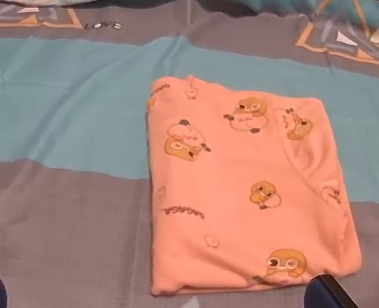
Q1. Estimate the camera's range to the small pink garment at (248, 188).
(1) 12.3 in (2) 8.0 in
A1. 1

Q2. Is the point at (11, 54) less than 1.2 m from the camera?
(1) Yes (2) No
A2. 1

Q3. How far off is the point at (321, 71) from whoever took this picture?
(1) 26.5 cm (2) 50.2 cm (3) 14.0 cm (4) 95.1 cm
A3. 2

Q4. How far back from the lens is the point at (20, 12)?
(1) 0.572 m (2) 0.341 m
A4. 1

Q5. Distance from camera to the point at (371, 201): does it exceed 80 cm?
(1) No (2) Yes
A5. 1

